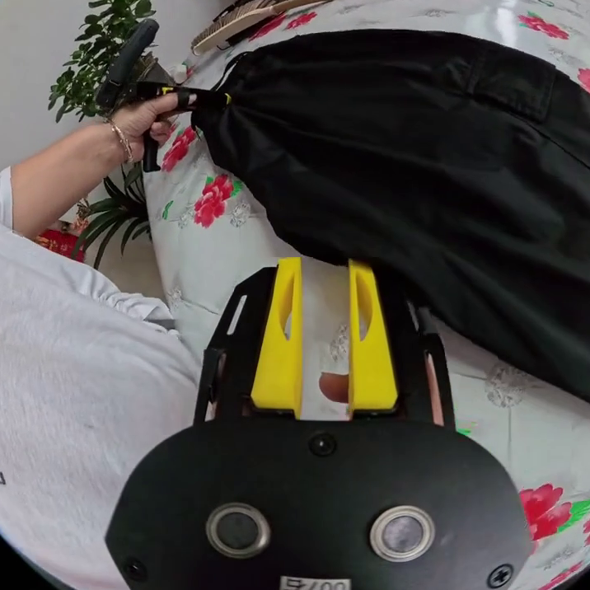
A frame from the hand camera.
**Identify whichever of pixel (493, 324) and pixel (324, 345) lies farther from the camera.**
Ranking pixel (493, 324) and pixel (324, 345) by depth, the farther comes out as pixel (324, 345).

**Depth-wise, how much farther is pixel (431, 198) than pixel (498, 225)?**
Relative to the camera, pixel (431, 198) is deeper than pixel (498, 225) by 2.7 centimetres.

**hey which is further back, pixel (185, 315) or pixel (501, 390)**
Ranking pixel (185, 315) and pixel (501, 390) by depth, the farther comes out as pixel (185, 315).

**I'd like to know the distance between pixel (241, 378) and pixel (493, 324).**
A straight line from pixel (241, 378) to pixel (493, 324) would be 14.3 centimetres long.

